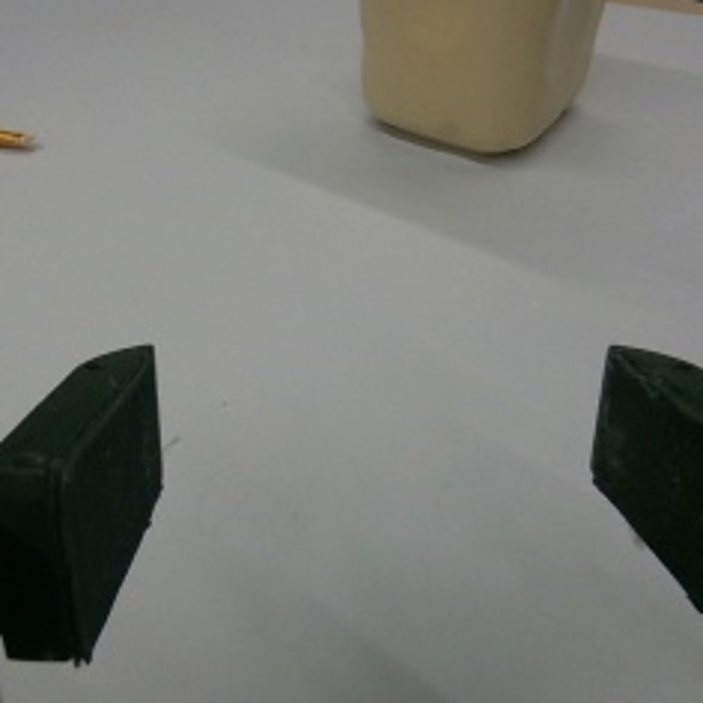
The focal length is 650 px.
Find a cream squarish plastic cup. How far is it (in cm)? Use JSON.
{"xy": [478, 55], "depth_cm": 24.1}
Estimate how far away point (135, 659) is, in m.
0.14
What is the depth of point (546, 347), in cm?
20.1
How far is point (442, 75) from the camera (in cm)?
25.5
